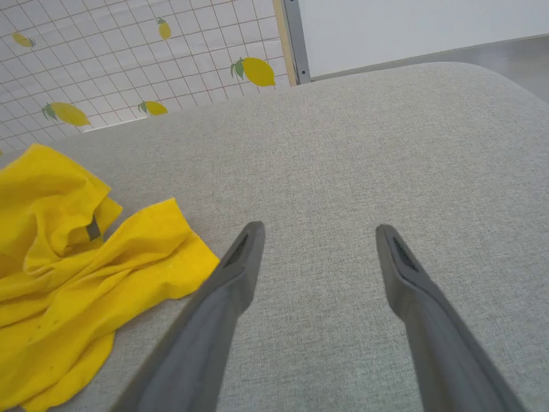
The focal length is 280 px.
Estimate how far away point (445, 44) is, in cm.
97.9
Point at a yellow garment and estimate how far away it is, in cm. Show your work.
Location: (19, 253)
Endpoints: (81, 167), (81, 388)
Apparent size = 388 − 167 = 221 px
Actual size ≈ 14.4 cm
Distance from the camera = focal length × actual size ÷ apparent size = 280 × 14.4 ÷ 221 = 18.2 cm
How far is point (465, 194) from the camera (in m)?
0.225
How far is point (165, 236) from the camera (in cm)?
19.0
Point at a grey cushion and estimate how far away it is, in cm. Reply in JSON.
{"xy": [422, 147], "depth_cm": 25.7}
